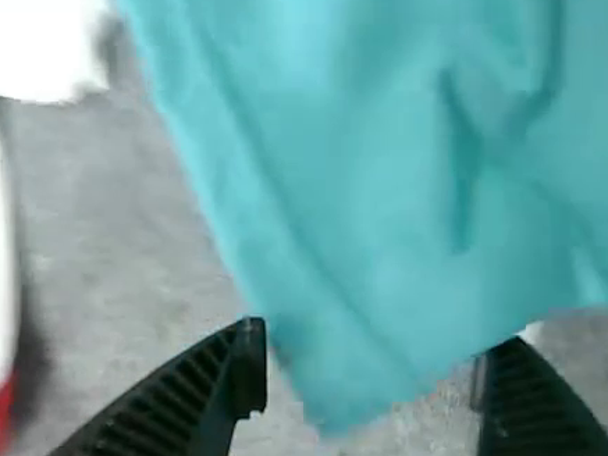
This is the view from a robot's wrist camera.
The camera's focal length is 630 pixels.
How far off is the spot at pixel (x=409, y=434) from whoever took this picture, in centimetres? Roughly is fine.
20 centimetres
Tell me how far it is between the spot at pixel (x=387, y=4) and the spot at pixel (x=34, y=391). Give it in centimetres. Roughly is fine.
16 centimetres
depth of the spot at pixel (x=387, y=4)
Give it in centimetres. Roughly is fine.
16 centimetres
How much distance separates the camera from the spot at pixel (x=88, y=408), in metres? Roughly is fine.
0.21 metres
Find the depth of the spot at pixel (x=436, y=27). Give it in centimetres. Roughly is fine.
16 centimetres
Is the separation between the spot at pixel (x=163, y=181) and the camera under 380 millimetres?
yes
